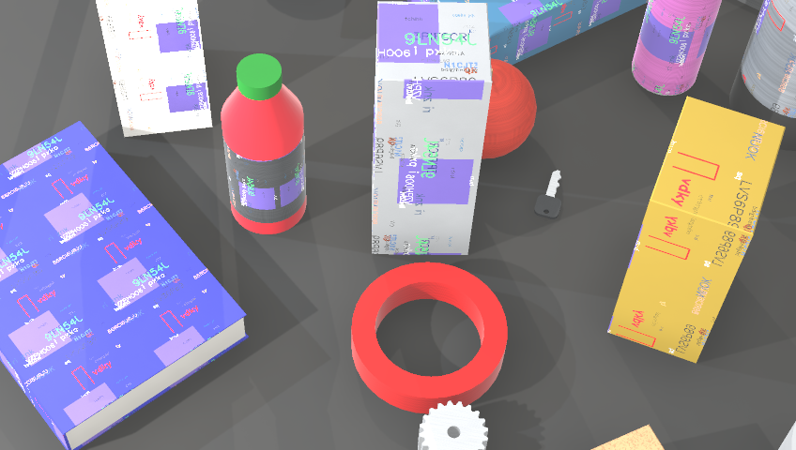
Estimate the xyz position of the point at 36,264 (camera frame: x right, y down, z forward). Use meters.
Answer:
(-0.254, 0.028, 0.979)

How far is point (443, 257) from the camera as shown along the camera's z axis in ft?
3.389

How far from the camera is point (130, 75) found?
1.026m

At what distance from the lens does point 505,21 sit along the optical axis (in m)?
1.098

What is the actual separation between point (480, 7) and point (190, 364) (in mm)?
314

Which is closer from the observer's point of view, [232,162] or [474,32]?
[474,32]

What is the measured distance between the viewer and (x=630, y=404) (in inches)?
38.22

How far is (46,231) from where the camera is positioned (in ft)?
3.266

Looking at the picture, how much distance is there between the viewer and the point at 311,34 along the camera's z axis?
115.0cm

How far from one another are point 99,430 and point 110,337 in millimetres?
63

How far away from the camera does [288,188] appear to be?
3.282 ft

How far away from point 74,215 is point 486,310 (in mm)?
303

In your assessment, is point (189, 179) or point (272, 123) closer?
point (272, 123)

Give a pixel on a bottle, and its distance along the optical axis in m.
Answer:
(264,148), 0.951 m

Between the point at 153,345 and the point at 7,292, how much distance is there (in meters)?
0.112

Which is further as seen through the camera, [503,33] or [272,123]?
[503,33]

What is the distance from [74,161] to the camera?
1.030m

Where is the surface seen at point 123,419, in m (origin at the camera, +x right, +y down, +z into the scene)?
(-0.187, 0.132, 0.950)
